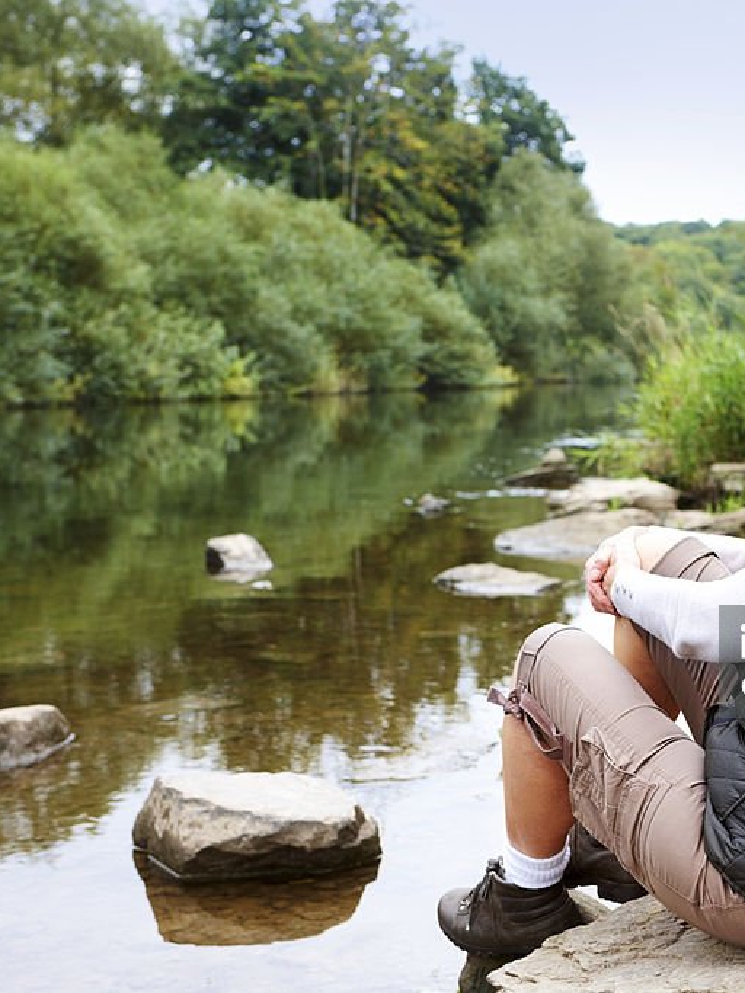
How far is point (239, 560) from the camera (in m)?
7.746
